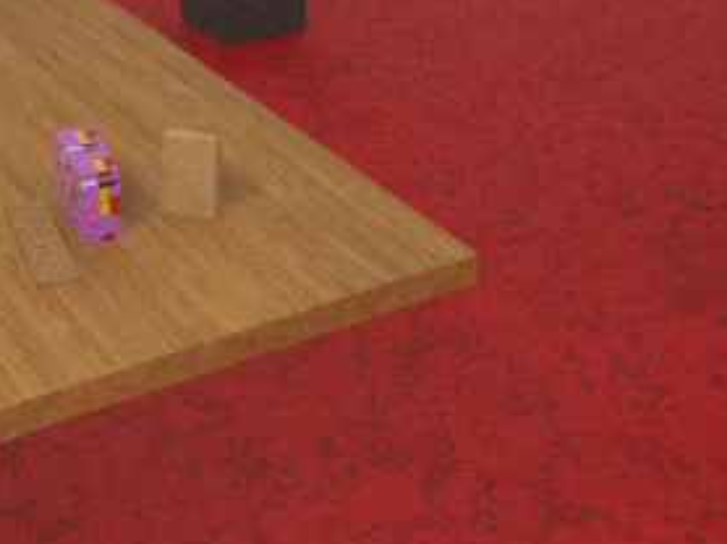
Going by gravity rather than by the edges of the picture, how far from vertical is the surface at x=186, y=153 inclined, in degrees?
1 deg.
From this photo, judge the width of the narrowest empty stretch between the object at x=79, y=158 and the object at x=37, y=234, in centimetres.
1.5 cm.
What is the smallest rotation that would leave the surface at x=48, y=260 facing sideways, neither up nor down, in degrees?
89 deg.
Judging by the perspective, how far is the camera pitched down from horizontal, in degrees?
31 deg.
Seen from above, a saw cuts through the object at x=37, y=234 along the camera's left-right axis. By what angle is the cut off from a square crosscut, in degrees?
27 deg.
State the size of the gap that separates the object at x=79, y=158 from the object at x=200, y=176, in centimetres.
4.4 cm.
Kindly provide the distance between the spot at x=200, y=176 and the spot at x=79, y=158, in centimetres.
9.6 cm.
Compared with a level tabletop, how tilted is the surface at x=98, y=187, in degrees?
89 deg.
